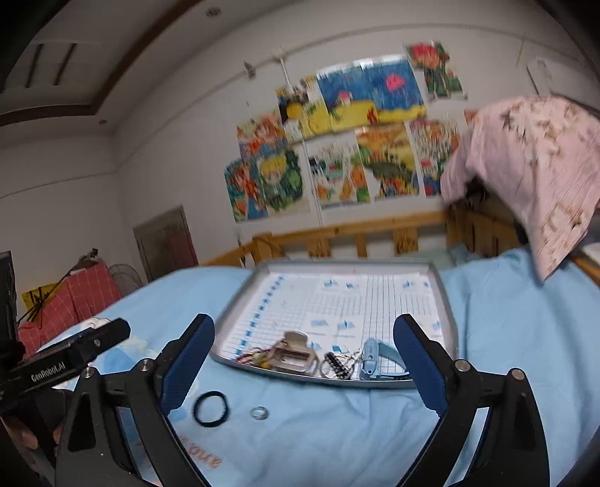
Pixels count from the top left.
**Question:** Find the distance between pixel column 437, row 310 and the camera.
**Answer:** 0.30 m

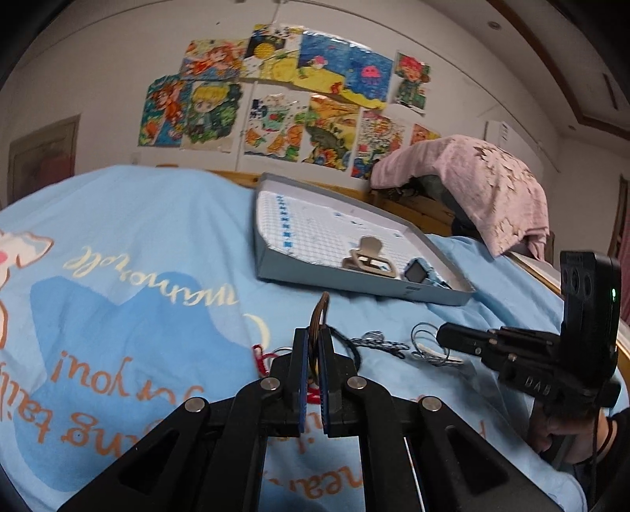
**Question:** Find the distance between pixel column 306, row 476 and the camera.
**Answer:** 0.09 m

